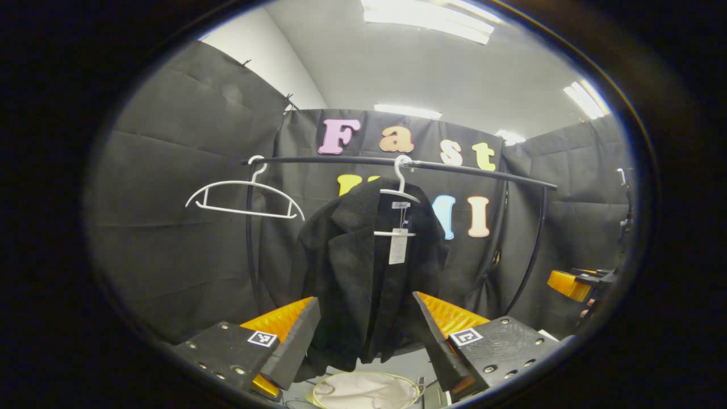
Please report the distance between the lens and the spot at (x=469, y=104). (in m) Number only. 2.116
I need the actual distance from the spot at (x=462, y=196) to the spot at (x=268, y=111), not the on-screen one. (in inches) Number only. 62.9
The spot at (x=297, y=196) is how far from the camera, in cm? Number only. 115.2
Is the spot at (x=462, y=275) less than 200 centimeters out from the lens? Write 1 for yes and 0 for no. 1
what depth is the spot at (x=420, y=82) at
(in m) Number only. 2.003
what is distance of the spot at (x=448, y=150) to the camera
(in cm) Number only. 121.3
